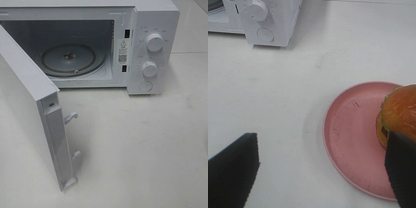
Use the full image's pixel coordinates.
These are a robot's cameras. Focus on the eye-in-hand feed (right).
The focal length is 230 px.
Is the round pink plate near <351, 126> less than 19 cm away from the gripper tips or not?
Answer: No.
